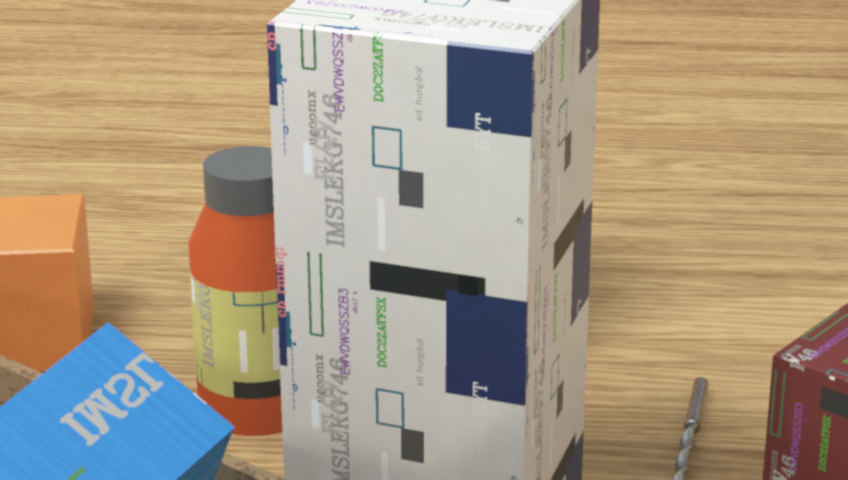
depth reading for the bottle at 237,292: 65.1 cm
the spot at pixel 232,342 depth from viewpoint: 66.0 cm
the spot at pixel 217,457 vs the spot at pixel 262,316 farther: the spot at pixel 262,316
nearer of the spot at pixel 168,378 and the spot at pixel 577,230: the spot at pixel 168,378
sensor-to-spot at pixel 728,282 distance: 78.3 cm
the spot at pixel 204,474 observed depth: 44.7 cm
3D dist the bottle at 237,292 to the spot at pixel 577,230: 14.2 cm
